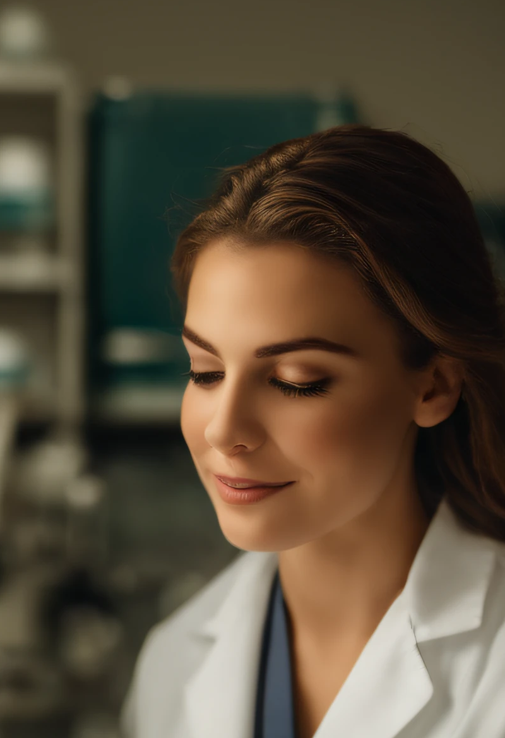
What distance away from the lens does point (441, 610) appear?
37.5 inches

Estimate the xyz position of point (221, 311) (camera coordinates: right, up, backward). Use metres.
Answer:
(-0.02, 0.04, -0.85)

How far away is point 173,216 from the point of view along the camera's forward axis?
2.33 meters

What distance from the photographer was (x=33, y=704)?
2.23 metres

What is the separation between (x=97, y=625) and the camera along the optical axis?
2.28 m

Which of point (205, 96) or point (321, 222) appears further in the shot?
point (205, 96)

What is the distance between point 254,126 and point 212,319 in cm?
164

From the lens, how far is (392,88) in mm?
2923

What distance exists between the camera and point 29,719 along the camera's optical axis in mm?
2252

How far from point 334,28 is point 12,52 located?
0.83 m

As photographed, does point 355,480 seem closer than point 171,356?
Yes

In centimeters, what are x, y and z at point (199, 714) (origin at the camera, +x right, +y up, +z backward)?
(-5, -32, -105)

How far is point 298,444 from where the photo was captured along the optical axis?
2.74 ft

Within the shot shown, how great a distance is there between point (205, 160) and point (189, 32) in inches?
24.4

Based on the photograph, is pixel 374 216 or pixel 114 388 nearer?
pixel 374 216

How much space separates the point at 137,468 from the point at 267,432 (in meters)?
1.82

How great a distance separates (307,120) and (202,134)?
21cm

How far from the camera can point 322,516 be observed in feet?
2.82

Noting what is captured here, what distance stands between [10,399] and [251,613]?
137 cm

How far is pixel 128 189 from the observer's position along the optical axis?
95.9 inches

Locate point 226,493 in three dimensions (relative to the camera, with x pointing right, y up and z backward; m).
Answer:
(-0.02, -0.09, -0.85)
